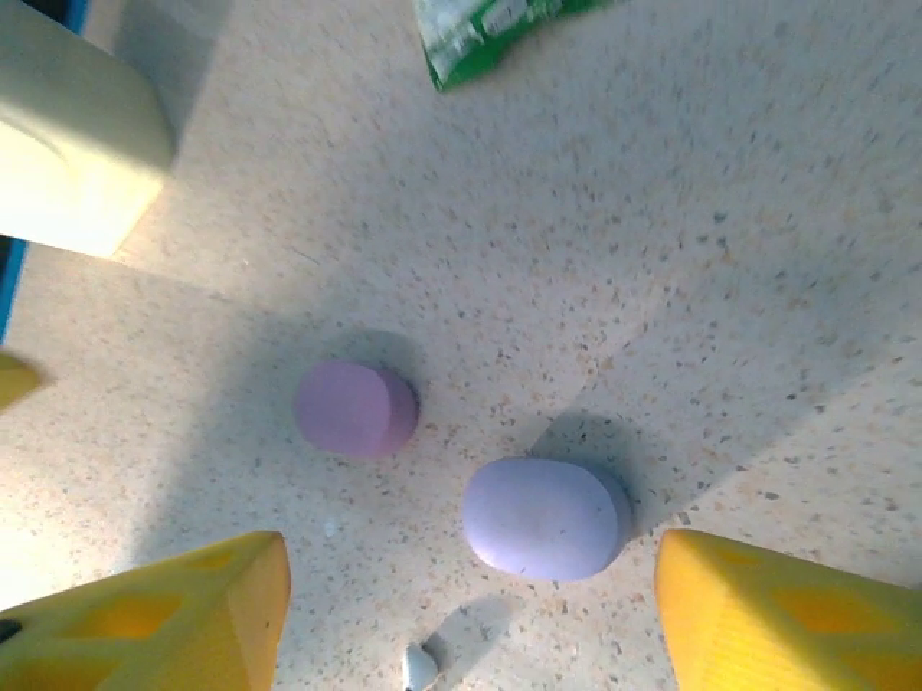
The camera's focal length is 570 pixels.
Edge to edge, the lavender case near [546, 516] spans 4.1 cm.
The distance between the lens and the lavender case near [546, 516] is 18.9 cm.
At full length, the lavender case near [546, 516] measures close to 6.0 cm.
